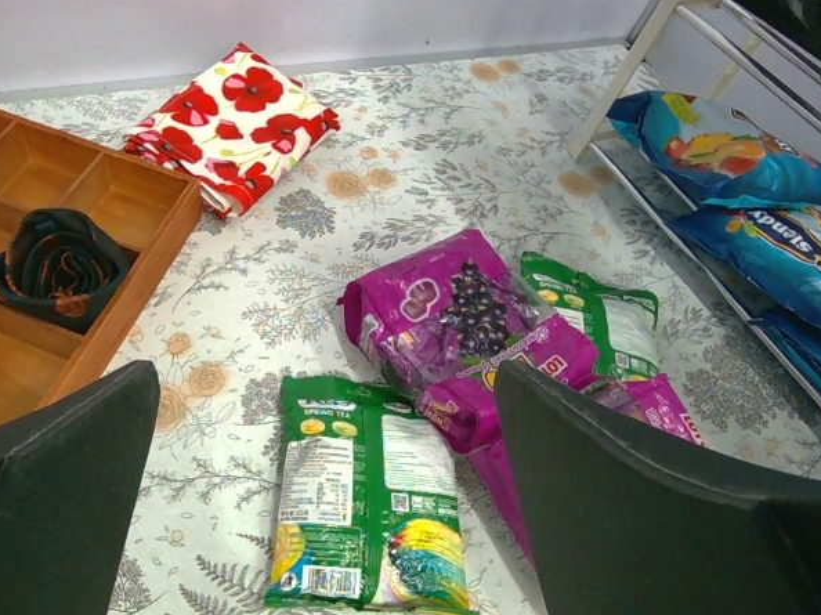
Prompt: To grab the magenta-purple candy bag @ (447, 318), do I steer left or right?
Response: The magenta-purple candy bag @ (447, 318)? right.

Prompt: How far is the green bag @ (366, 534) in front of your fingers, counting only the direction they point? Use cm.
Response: 4.3 cm more.

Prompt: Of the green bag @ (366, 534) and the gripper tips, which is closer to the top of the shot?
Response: The gripper tips are nearer the top of the shot than the green bag @ (366, 534).

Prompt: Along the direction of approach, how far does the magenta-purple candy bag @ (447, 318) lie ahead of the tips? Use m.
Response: 0.194 m.

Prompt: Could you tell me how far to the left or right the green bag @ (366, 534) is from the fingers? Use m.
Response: My estimate is 0.020 m to the right.

